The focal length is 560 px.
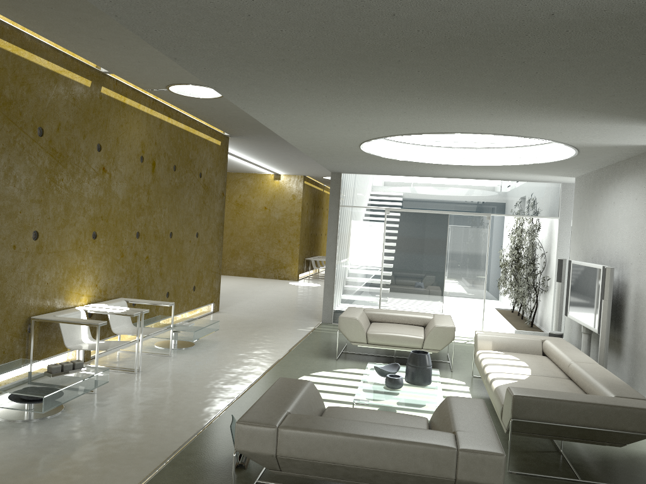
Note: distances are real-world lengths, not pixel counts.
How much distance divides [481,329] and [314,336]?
9.73ft

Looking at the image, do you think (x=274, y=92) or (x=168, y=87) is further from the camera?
(x=168, y=87)

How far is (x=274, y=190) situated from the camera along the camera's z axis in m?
17.5

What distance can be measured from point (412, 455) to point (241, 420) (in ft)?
3.16

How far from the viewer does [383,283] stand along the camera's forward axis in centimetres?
981

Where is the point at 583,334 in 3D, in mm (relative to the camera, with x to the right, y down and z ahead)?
(3227, 1151, 6921)

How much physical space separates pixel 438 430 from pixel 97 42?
4.54m

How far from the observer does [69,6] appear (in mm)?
4374

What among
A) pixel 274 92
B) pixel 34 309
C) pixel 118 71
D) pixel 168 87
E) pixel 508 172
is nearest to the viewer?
pixel 274 92

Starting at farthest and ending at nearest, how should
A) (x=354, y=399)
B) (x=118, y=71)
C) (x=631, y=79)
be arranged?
(x=118, y=71) > (x=354, y=399) > (x=631, y=79)

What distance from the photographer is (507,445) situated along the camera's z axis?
461 cm

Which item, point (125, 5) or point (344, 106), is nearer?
point (125, 5)

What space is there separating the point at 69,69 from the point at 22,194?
1451 mm

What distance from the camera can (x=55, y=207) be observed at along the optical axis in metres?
5.68

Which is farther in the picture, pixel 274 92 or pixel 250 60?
pixel 274 92

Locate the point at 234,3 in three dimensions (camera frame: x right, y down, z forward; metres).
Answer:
(-0.41, -1.10, 2.58)

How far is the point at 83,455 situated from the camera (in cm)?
391

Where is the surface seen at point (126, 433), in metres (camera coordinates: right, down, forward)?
(-1.53, 1.49, 4.36)

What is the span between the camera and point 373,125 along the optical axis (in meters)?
5.34

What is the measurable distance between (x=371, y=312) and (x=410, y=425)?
4194mm

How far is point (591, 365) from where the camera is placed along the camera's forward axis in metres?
5.13

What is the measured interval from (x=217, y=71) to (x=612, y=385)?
3840mm

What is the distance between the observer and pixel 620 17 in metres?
2.47
